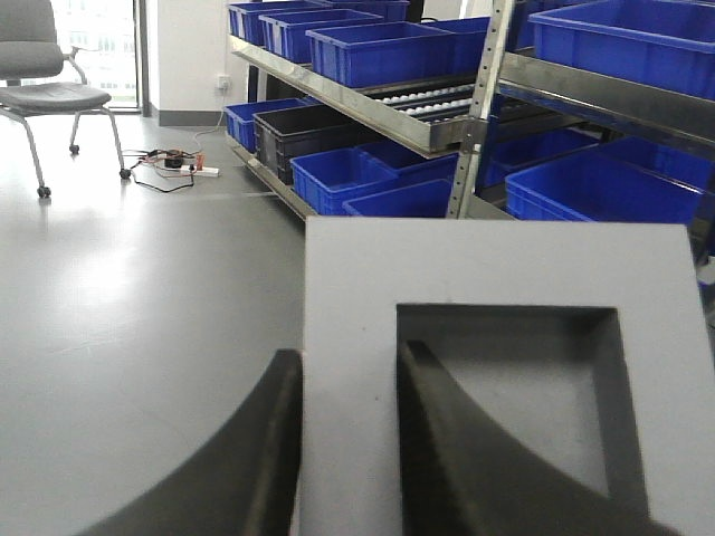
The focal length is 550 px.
in the picture how much farther away pixel (56, 111) is than pixel (286, 299)
Round it. Say it as you would aloud.

Fifty-seven centimetres.

in the picture how much farther away pixel (249, 202) is than pixel (337, 423)
Round it. Say it as you would aloud.

Two hundred seventy-five centimetres.

in the picture how much farther away pixel (121, 383) is than pixel (93, 448)
Round it. Say it as you would aloud.

Twenty-two centimetres.

Checking: how far is pixel (39, 59) from my camera right now? Round it. Say it as you would aloud.

Two hundred eighty-eight centimetres.

What's the 3D distance pixel (286, 299) to pixel (121, 383)? Round it. Say it as you would aloud.

Sixty-seven centimetres.

